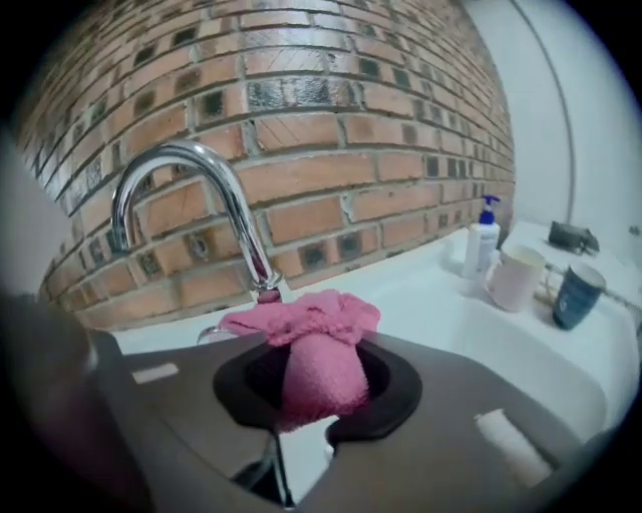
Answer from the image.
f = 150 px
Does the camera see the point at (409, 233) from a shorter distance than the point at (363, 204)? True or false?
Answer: False
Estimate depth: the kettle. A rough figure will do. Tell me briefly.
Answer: I can't spot any kettle.
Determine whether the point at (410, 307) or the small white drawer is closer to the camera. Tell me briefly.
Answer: I can't answer that: there isn't a small white drawer in the photo.
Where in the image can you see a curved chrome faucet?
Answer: (229, 184)
